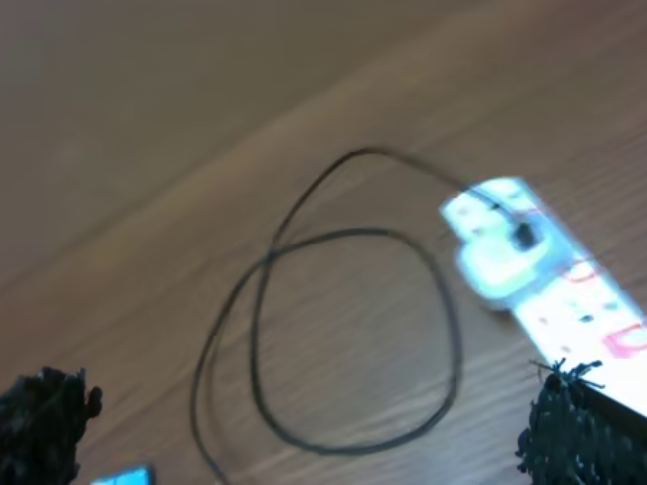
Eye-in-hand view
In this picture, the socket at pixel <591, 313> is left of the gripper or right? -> right
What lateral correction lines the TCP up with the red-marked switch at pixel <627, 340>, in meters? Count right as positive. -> +0.195
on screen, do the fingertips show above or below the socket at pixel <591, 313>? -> below
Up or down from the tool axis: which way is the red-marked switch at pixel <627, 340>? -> down
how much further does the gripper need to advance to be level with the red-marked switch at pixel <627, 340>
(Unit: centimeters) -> 16.2
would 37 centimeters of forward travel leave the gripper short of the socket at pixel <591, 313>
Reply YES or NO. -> NO
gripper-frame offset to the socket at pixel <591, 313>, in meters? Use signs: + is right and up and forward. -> [+0.181, -0.108, +0.182]
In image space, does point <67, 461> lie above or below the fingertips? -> below
